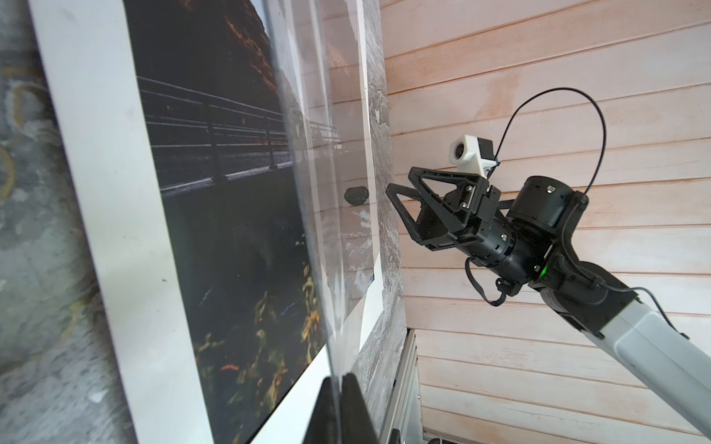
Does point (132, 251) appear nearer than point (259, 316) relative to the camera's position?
Yes

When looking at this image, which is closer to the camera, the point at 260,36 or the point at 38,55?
the point at 38,55

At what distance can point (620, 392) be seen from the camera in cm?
53.9

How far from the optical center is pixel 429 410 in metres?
0.691

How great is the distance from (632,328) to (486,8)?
0.437m

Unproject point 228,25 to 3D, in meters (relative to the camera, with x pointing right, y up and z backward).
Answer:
(-0.065, 0.094, -0.142)

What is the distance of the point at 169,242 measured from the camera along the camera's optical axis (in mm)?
108

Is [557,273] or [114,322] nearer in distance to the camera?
[114,322]

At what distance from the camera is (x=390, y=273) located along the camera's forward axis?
1.494 ft

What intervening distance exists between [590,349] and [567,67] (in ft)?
1.494

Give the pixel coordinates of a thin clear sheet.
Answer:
[319,166]

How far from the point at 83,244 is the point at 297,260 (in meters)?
0.121

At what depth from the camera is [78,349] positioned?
0.083 m

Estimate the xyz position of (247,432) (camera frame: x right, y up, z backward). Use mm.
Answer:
(-58, -105, -143)

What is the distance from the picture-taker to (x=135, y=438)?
0.317 ft

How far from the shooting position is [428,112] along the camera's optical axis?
514 mm

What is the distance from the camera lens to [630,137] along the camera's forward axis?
444 millimetres

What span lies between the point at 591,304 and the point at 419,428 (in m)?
0.527
